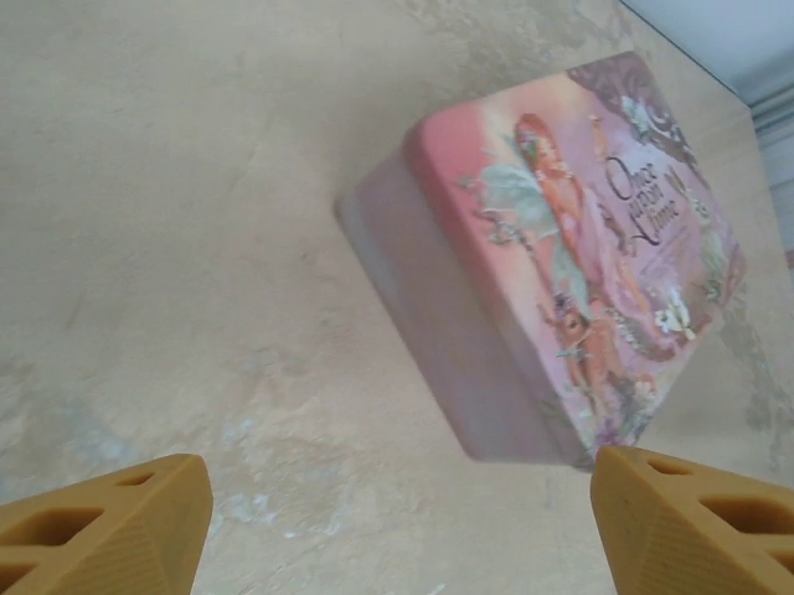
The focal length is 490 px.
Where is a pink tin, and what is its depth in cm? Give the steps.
Location: (541, 238)
Edges: (471, 101), (643, 428)
Size in the image = √((643 - 471)² + (428 - 101)²) = 369 px
Real size ≈ 17.6 cm
Distance from the camera = focal length · real size / size in the image = 490 · 17.6 / 369 = 23.4 cm
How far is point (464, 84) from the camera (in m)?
0.359
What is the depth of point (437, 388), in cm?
26.9
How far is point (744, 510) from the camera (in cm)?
7.0
